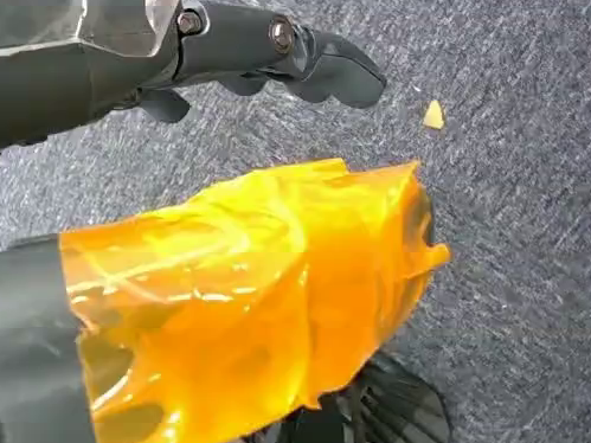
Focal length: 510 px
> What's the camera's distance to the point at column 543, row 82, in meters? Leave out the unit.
0.536
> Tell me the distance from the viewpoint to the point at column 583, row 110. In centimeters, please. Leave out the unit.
52.1
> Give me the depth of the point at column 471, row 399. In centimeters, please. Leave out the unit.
55.3
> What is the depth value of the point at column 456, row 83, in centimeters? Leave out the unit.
57.3
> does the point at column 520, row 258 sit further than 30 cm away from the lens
yes
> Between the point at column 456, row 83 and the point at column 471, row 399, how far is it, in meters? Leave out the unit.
0.342
